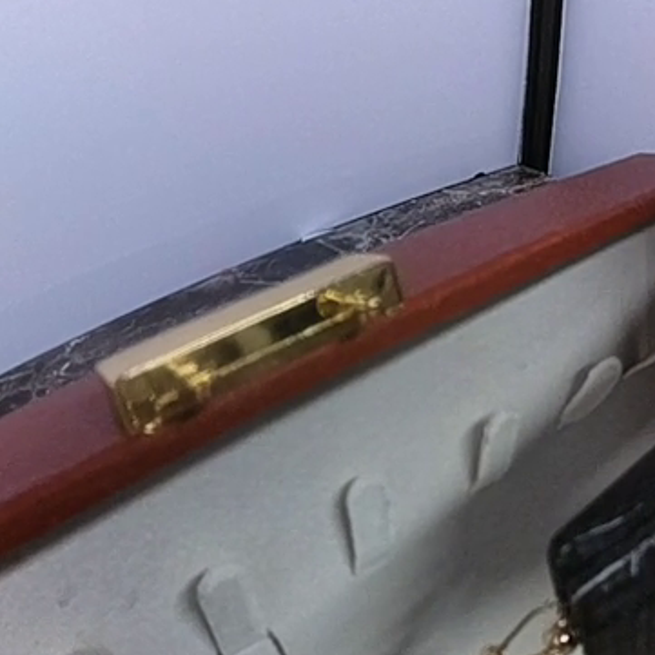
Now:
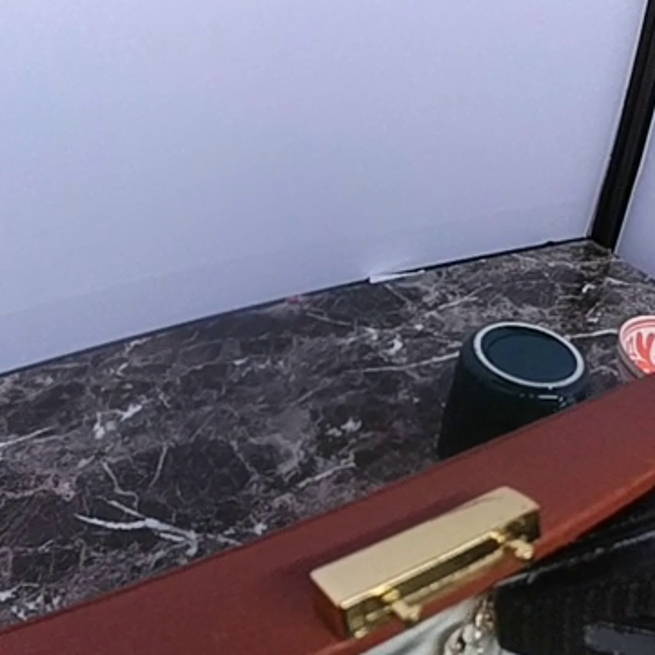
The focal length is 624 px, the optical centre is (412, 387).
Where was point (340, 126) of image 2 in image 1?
[241, 91]
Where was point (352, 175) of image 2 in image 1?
[264, 137]
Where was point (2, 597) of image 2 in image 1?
out of view
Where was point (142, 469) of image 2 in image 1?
hidden
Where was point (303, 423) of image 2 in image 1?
hidden
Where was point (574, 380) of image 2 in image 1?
hidden
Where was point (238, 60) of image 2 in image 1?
[127, 44]
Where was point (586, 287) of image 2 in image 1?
hidden
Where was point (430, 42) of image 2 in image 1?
out of view
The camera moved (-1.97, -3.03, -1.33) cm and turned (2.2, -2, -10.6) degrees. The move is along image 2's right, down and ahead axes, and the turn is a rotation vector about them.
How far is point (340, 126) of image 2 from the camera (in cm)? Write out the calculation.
Same point in image 1: (241, 91)
Lens distortion: too large to triangulate
Depth ≈ 51.4 cm
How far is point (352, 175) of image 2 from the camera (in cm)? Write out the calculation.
Same point in image 1: (264, 137)
Lens distortion: too large to triangulate
Depth ≈ 55.2 cm
